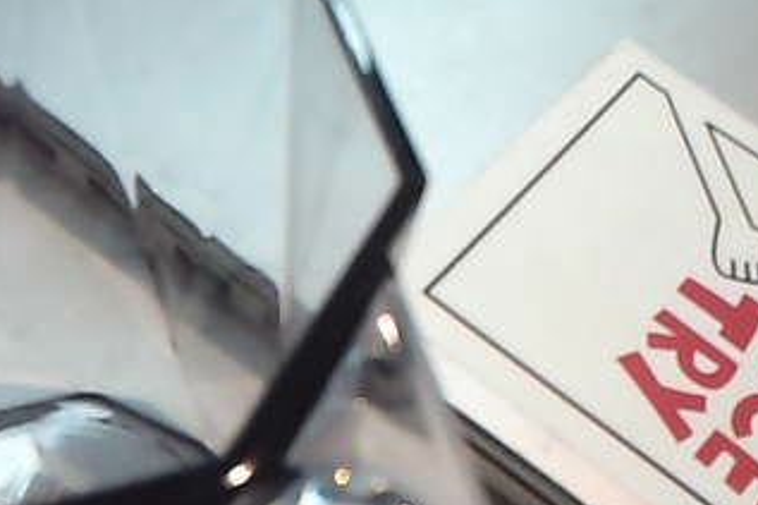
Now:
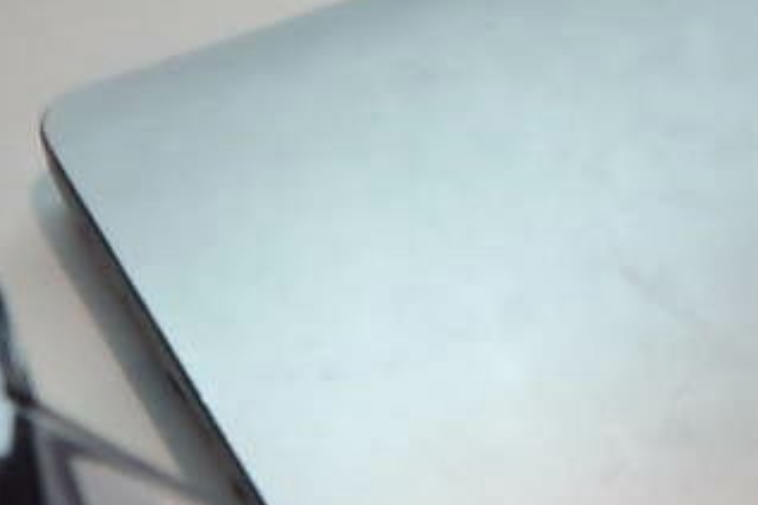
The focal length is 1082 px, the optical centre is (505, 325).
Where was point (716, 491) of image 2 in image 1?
[492, 98]
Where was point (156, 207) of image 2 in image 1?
out of view
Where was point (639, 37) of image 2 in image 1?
out of view
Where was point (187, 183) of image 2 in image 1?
out of view
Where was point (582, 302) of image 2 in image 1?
out of view
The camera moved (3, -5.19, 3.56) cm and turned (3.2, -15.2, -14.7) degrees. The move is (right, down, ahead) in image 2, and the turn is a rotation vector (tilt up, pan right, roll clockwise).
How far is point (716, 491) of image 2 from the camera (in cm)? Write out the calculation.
Same point in image 1: (492, 98)
Lens distortion: small
With the camera's turn undone = (492, 98) rotated by (-3.2, 15.2, 14.7) degrees = (834, 194)
Disparity in y = 194 - 491 = -297 px
Pixels from centre = 194 - 325 = -131 px
Depth = (focal length * move down - pixels from centre * move ahead) / disparity = (1082 * (-5.19) - (-131) * 3.56) / (-297) = (-5615.58 - (-466.36)) / (-297) = -5149.22 / (-297) = 17.3 cm
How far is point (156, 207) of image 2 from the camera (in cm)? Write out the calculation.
Same point in image 1: out of view, so can't triangulate
Depth: about 18.7 cm
